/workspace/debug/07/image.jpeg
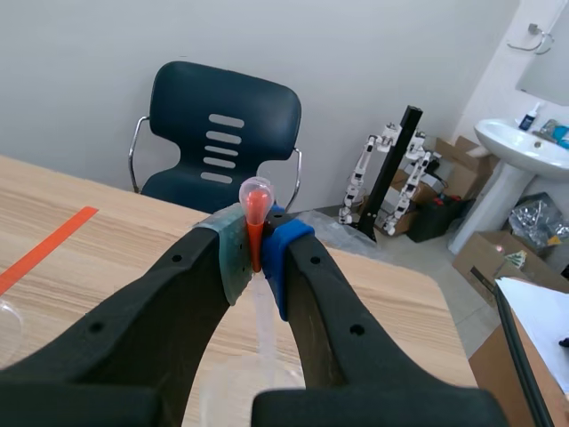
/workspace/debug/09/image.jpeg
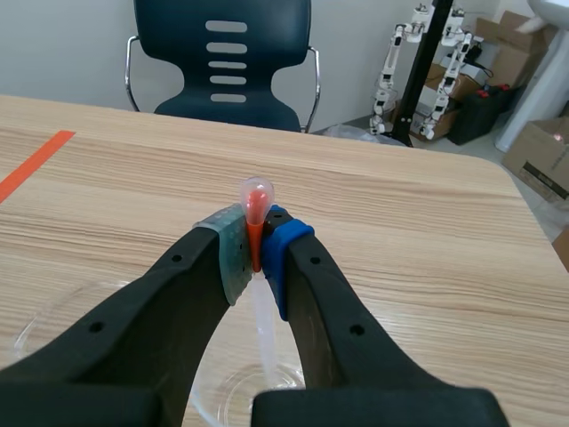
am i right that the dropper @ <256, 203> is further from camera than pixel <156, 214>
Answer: No.
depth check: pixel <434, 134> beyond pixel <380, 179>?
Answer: Yes.
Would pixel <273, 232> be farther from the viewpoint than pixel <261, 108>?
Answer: No.
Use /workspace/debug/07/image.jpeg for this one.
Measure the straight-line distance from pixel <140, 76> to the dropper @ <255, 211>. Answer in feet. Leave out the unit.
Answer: 3.7
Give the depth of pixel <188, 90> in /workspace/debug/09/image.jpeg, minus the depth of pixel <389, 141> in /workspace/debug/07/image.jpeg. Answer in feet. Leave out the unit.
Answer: -1.9
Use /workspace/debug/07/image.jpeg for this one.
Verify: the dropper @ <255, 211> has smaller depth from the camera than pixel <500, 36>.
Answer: Yes.
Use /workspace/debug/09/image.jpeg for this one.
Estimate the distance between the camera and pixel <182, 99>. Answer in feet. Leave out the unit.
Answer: 3.5
